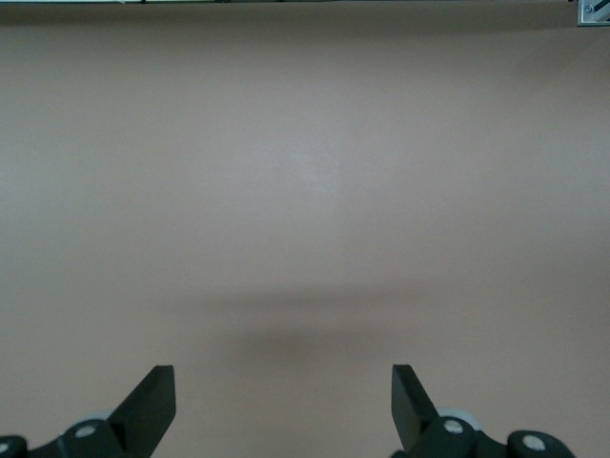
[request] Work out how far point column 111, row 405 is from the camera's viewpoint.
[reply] Approximately 59.6cm.
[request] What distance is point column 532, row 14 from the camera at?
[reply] Approximately 57.4cm.
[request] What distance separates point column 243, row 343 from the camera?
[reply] Approximately 59.3cm.
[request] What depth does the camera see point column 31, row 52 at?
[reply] Approximately 57.7cm.
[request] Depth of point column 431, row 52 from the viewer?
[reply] Approximately 57.6cm.
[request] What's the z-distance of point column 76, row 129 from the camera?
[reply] Approximately 58.2cm.
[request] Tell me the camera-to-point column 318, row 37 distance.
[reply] Approximately 57.6cm.
